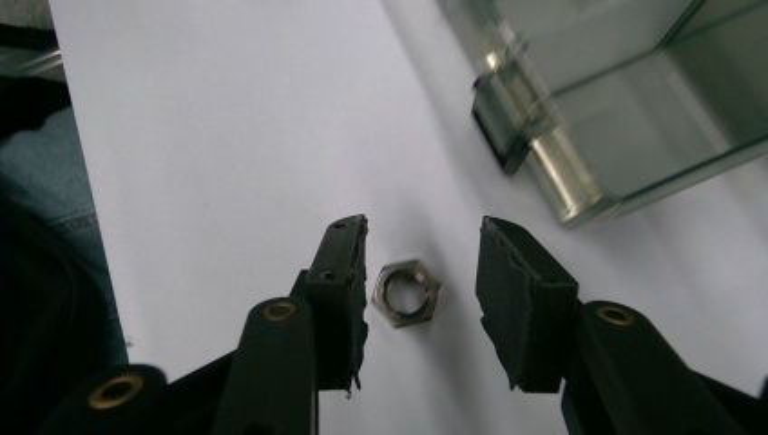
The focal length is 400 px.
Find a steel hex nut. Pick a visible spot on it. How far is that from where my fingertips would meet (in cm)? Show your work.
Where the fingertips would meet: pixel (414, 240), depth: about 11.2 cm
Steel hex nut: pixel (408, 270), depth: about 13.0 cm
Ahead = object depth - fingertip depth = 13.0 - 11.2 = 1.8 cm
Right of the fingertips: about -0.1 cm
Down from the fingertips: about 1.1 cm
Straight-line distance = sqrt(ahead^2 + right^2 + down^2) = sqrt(1.8^2 + (-0.1)^2 + 1.1^2) = 2.1 cm
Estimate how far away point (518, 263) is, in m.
0.077
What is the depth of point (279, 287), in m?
0.143
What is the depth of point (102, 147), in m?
0.167
